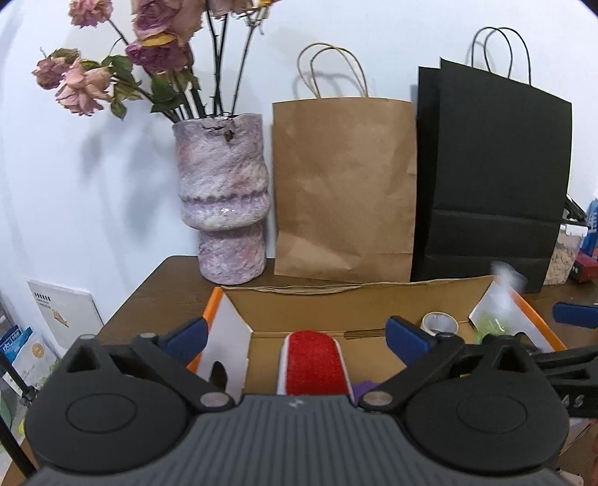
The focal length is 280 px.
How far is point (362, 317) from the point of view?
301mm

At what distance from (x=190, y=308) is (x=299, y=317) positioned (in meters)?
0.161

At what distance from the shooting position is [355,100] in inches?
13.07

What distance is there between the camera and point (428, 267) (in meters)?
0.360

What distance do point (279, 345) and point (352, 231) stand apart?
0.610 ft

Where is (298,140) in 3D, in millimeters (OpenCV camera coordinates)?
(1, -155, 375)

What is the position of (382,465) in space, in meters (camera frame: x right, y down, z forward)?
(0.016, 0.040, 0.038)

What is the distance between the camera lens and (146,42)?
0.595ft

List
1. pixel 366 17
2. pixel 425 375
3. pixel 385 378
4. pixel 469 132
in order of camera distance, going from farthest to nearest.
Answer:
pixel 366 17
pixel 469 132
pixel 385 378
pixel 425 375

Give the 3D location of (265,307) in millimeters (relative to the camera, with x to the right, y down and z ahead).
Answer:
(-34, 61, 291)

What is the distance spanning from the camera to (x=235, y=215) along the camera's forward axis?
35.0 cm

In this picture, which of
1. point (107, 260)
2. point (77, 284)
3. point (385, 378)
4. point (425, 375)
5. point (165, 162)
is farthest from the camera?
point (77, 284)

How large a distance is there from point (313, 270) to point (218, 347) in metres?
0.214

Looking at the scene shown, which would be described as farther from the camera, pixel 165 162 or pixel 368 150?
pixel 165 162

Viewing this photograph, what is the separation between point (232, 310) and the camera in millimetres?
281

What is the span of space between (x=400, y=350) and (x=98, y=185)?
63.5 cm

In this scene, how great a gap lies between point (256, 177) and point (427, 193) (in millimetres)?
230

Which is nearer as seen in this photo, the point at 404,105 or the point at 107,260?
the point at 404,105

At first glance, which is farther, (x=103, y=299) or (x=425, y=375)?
(x=103, y=299)

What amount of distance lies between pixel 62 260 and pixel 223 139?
26.66 inches

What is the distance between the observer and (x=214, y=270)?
40.0 centimetres

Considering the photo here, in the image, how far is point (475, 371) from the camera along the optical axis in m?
0.064

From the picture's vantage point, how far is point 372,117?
0.334 m
